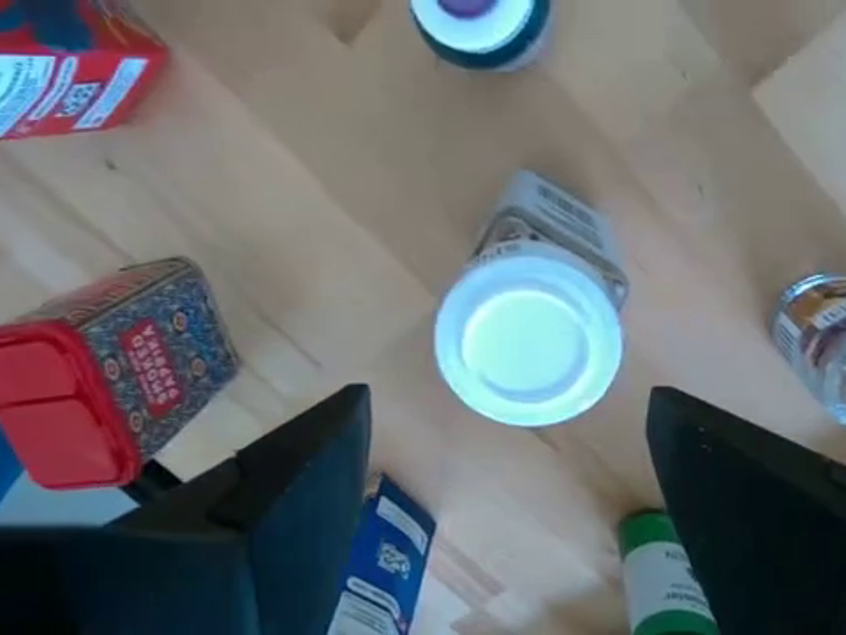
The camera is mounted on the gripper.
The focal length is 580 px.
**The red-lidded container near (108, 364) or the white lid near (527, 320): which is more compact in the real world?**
white lid

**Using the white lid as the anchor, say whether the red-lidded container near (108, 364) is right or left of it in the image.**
left

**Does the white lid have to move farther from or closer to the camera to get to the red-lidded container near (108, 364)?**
farther

